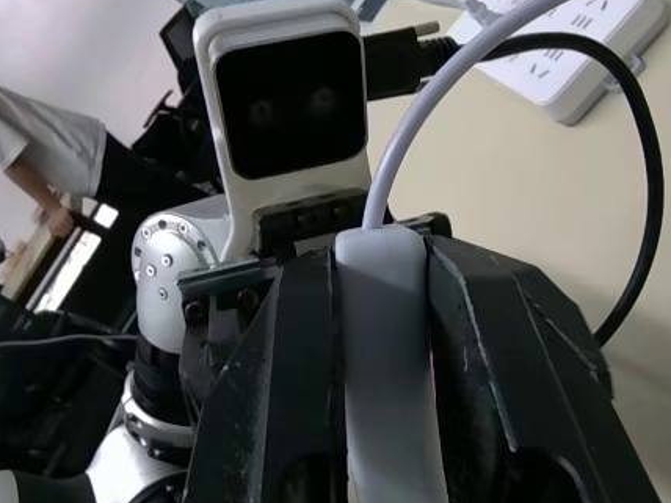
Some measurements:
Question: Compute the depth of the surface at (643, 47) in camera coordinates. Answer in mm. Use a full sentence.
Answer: The distance between the lens and the surface at (643, 47) is 356 mm.

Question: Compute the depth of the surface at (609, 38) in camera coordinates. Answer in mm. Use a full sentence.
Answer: The distance between the lens and the surface at (609, 38) is 352 mm.

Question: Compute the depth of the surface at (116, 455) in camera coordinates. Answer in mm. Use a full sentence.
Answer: The distance between the lens and the surface at (116, 455) is 331 mm.

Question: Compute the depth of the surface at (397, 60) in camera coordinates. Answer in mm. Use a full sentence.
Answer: The distance between the lens and the surface at (397, 60) is 175 mm.

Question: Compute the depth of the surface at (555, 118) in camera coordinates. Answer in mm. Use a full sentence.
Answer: The distance between the lens and the surface at (555, 118) is 387 mm.

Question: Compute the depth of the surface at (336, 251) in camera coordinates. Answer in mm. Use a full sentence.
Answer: The distance between the lens and the surface at (336, 251) is 94 mm.

